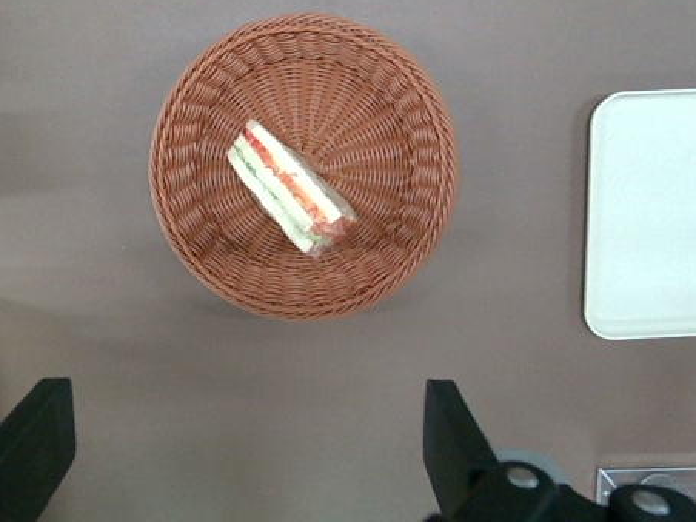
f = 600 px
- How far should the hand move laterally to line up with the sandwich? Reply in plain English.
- 7 mm to the right to line up with the sandwich.
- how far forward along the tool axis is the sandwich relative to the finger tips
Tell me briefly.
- About 374 mm along the axis.
